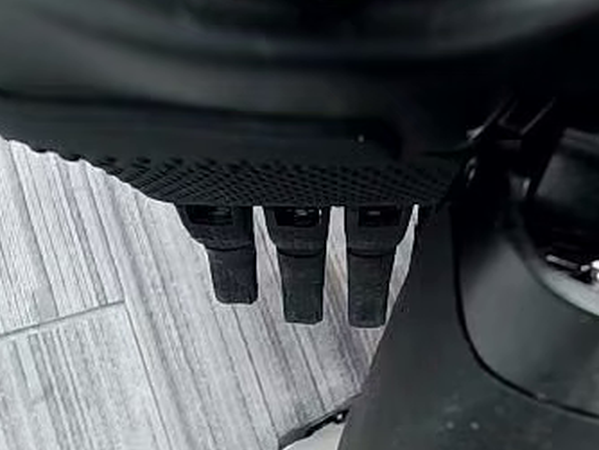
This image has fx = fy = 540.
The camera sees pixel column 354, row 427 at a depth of 10 centimeters.
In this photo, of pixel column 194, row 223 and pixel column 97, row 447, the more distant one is pixel column 97, row 447.
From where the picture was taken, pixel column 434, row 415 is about 7 centimeters away.
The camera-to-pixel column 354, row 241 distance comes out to 13 centimeters.
